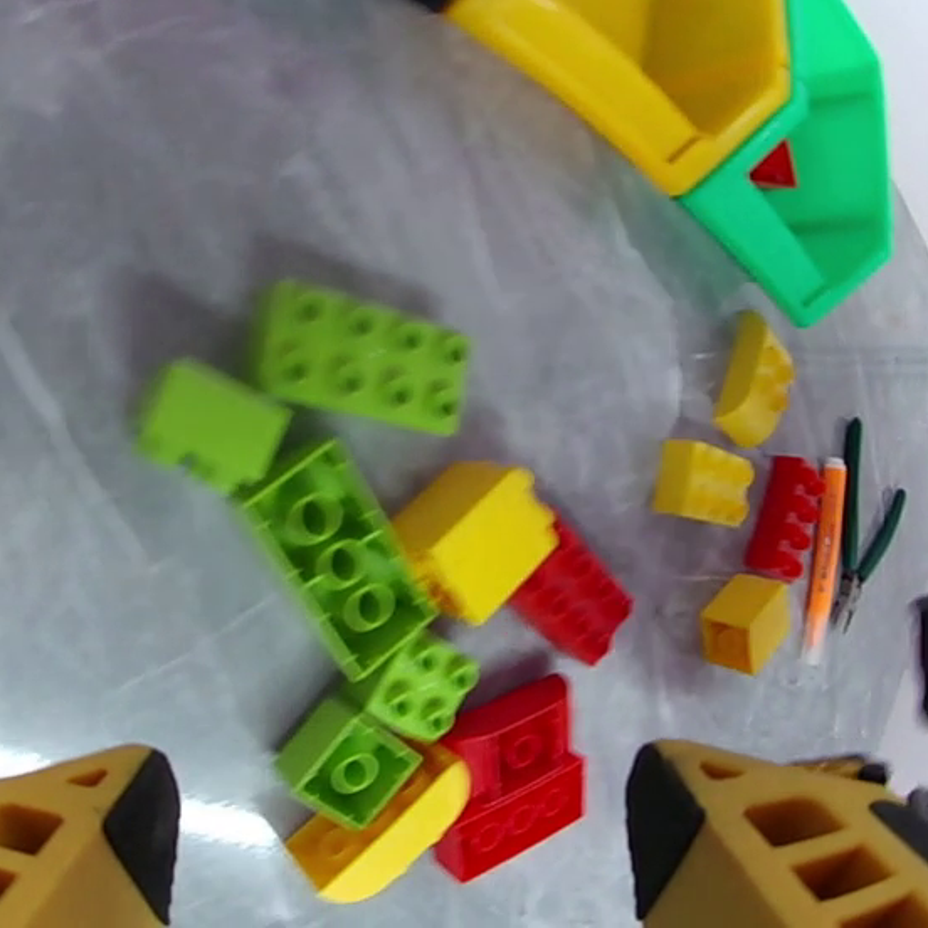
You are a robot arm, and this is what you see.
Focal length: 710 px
Tell me the width of the yellow brick at (476, 532) in the real world. Roughly is fine.
Around 2 in

Planning a pinch grasp: is the small green brick at (332, 350) narrower than the 0.65 in finger gap? (Y/N)
N

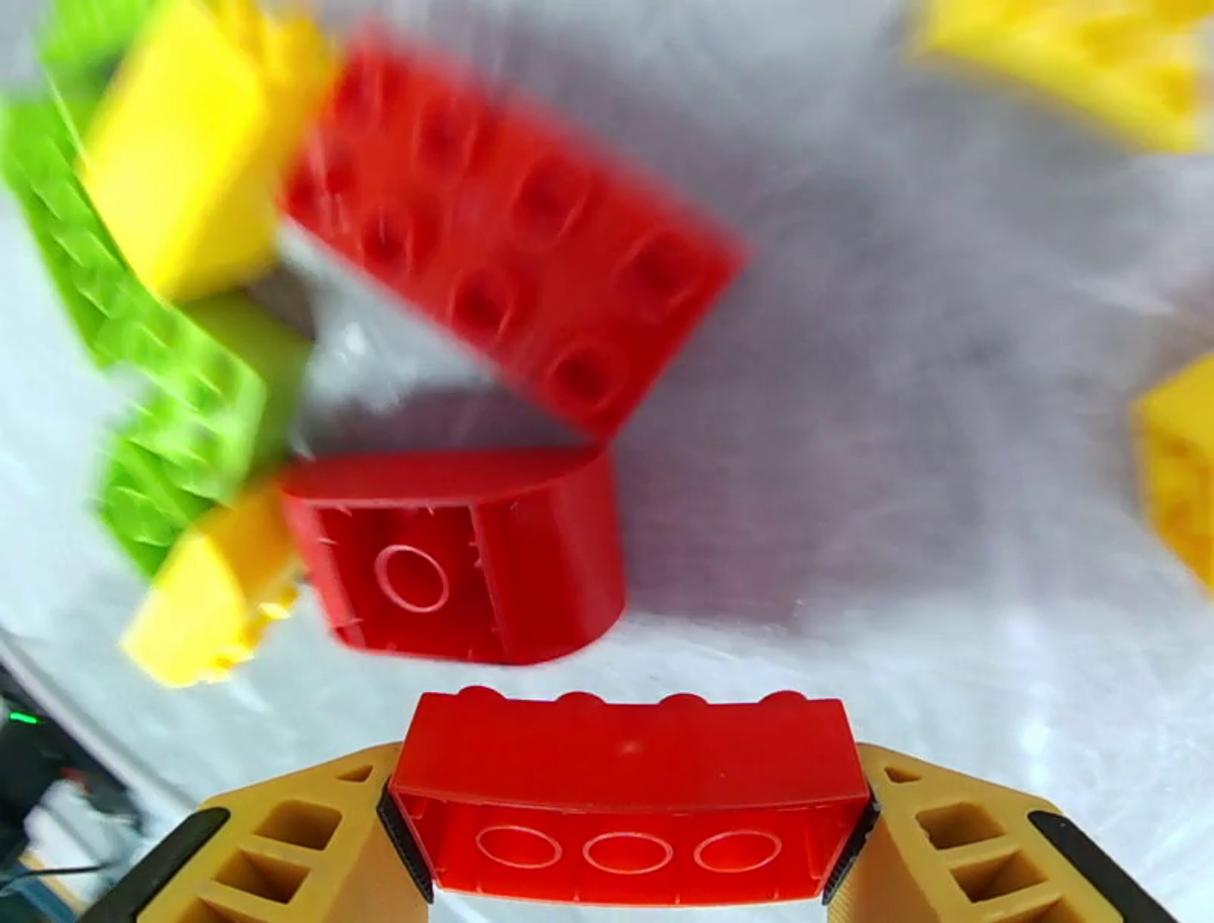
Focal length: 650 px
Planning a pinch grasp: is the small red lego at (452, 556) narrower than the 0.96 in finger gap? (Y/N)
N

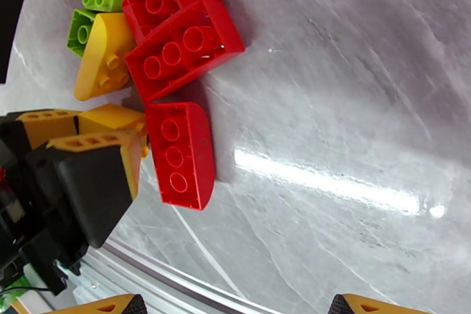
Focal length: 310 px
Planning a pinch grasp: is the large red lego at (178, 126) narrower than the 0.7 in finger gap? (Y/N)
N

